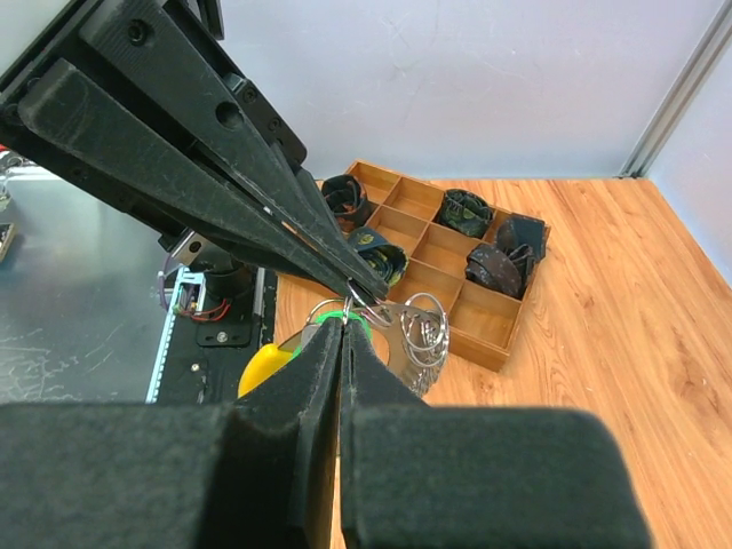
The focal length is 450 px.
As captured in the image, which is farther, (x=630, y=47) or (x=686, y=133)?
(x=686, y=133)

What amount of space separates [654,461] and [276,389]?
23.41 inches

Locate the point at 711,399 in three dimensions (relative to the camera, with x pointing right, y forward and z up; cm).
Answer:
(45.2, 56.9, -16.6)

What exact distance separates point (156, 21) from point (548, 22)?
28.89 inches

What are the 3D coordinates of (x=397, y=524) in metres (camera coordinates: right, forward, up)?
(0.002, 0.029, -0.016)

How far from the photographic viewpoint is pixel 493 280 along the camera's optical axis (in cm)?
59.5

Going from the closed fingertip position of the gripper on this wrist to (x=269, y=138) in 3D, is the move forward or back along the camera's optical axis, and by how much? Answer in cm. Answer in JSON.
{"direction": "forward", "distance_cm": 3.3}

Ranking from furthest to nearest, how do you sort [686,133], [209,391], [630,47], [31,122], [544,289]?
1. [686,133]
2. [630,47]
3. [544,289]
4. [209,391]
5. [31,122]

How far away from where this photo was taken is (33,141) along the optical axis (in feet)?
0.434

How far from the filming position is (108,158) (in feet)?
0.430

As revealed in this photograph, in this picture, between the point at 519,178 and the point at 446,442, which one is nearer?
the point at 446,442

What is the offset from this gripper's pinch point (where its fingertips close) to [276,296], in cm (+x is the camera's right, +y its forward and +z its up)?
(-11.9, 50.0, -1.7)

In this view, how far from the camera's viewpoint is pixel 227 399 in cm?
54.3

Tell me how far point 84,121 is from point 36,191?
2.653ft

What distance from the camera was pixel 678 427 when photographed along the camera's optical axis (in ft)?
1.784

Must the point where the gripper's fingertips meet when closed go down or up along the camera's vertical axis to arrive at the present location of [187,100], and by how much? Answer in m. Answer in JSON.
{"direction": "up", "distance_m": 0.072}

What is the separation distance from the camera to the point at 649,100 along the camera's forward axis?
0.799m

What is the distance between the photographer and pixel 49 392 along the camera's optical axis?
53.5 cm

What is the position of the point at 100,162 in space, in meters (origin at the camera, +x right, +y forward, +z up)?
(-0.078, 0.130, 0.032)

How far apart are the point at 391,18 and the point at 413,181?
0.250 metres

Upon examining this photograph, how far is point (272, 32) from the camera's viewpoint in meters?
0.675

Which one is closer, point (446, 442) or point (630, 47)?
point (446, 442)

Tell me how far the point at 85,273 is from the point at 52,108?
629 mm

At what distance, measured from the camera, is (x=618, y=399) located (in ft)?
1.850

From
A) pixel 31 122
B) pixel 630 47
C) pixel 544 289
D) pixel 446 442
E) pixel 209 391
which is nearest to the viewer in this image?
pixel 446 442

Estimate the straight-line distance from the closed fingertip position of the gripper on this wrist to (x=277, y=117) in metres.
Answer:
0.099
